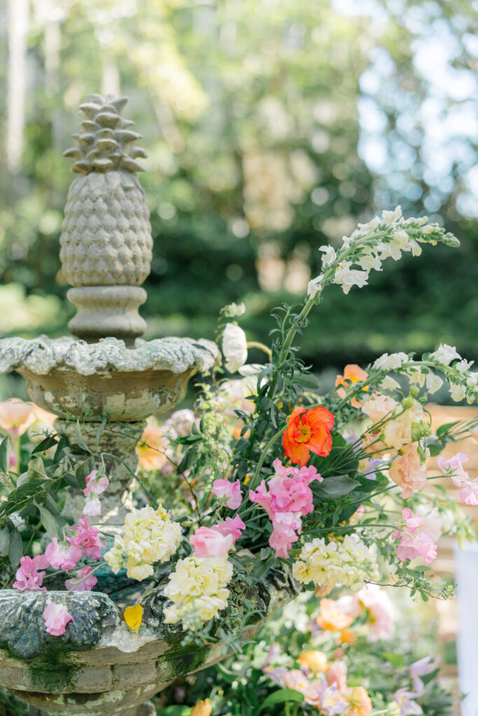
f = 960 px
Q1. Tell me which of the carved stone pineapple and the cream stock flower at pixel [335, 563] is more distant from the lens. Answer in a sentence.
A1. Of the carved stone pineapple and the cream stock flower at pixel [335, 563], the one farther from the camera is the carved stone pineapple.

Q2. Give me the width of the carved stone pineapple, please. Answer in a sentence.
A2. Measured across, the carved stone pineapple comes to 11.8 centimetres.

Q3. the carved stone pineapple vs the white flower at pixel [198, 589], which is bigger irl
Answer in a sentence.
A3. Comparing the real dimensions of the carved stone pineapple and the white flower at pixel [198, 589], the bigger is the carved stone pineapple.

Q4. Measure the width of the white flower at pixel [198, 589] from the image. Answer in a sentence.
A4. Width-wise, the white flower at pixel [198, 589] comes in at 6.4 centimetres.

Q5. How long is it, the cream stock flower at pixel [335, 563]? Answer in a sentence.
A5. The physical length of the cream stock flower at pixel [335, 563] comes to roughly 9.4 centimetres.

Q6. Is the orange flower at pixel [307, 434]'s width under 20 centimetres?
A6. Yes

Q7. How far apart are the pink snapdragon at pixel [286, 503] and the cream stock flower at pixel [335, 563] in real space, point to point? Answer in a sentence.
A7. The actual distance between the pink snapdragon at pixel [286, 503] and the cream stock flower at pixel [335, 563] is close to 9.0 centimetres.

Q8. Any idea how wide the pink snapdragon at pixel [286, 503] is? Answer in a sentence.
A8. To fit around the pink snapdragon at pixel [286, 503], the fingers should spread 7.3 centimetres.

